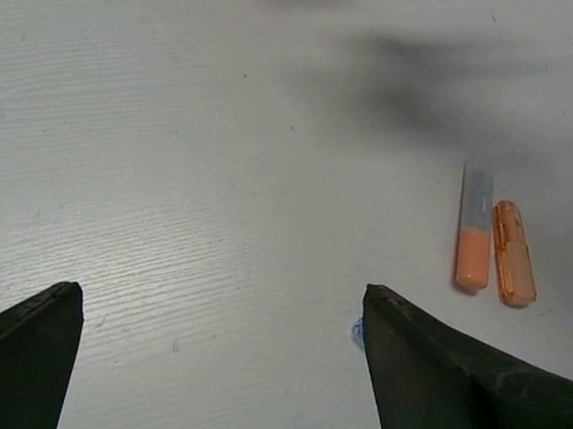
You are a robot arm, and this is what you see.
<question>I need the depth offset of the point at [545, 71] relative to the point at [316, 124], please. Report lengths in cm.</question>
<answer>11.4 centimetres</answer>
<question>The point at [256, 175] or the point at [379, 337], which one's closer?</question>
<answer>the point at [379, 337]</answer>
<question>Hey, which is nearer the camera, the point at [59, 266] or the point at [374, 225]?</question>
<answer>the point at [59, 266]</answer>
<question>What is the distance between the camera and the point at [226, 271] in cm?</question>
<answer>35.8 centimetres</answer>
